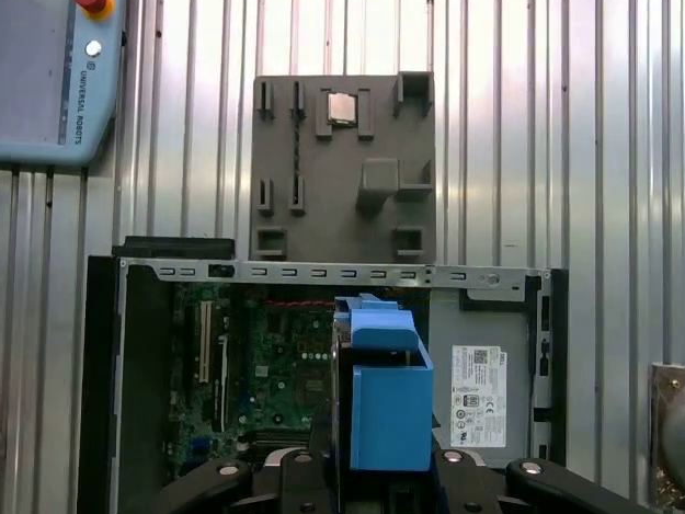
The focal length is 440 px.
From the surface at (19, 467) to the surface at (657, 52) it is 88.4 centimeters.
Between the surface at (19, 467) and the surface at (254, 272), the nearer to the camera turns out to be the surface at (254, 272).
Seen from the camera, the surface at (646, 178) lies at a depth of 50.5 centimeters.
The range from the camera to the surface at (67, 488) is 48.5 centimeters.
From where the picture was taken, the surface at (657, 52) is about 51.4 centimeters away.
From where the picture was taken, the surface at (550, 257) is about 50.1 centimeters away.
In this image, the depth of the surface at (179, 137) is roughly 50.5 centimeters.
